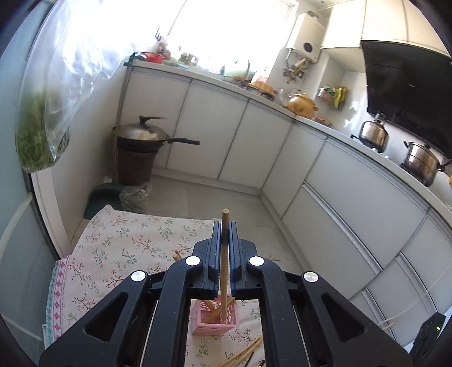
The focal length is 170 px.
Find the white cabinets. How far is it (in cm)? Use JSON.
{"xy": [220, 133], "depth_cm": 117.7}
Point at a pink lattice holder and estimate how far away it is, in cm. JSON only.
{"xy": [217, 321], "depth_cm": 27.7}
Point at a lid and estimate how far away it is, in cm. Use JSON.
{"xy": [144, 135], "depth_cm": 79.8}
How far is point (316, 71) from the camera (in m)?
1.336
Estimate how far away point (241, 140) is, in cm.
123.8
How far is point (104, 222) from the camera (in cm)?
43.4
